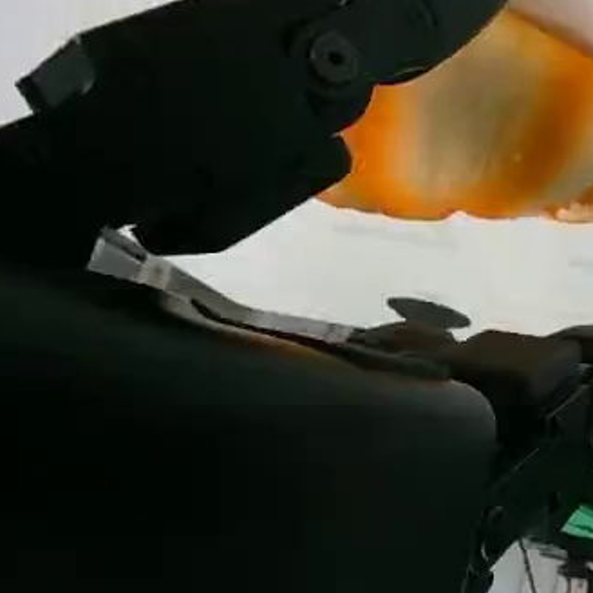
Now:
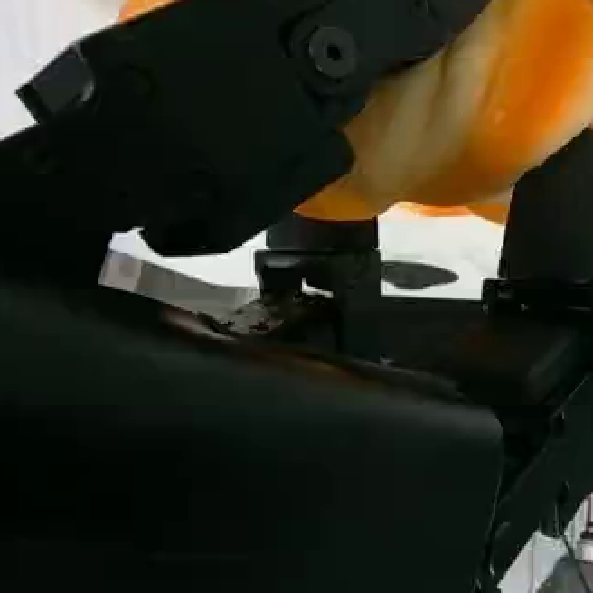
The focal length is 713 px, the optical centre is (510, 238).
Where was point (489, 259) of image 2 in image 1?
[501, 307]
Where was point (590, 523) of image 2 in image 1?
out of view
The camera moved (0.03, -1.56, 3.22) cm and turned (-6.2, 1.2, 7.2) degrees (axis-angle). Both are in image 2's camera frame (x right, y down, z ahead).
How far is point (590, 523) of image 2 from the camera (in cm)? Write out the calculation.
In image 1: out of view, so can't triangulate
Estimated depth ~ 122.7 cm
